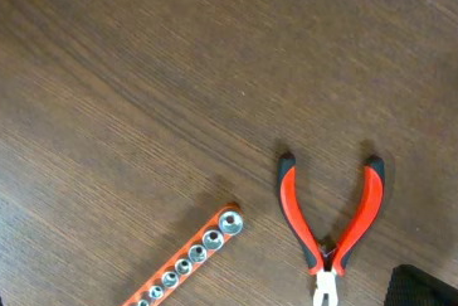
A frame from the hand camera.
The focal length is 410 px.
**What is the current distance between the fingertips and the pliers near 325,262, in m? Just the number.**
0.207

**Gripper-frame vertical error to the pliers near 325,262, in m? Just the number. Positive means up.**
-0.121

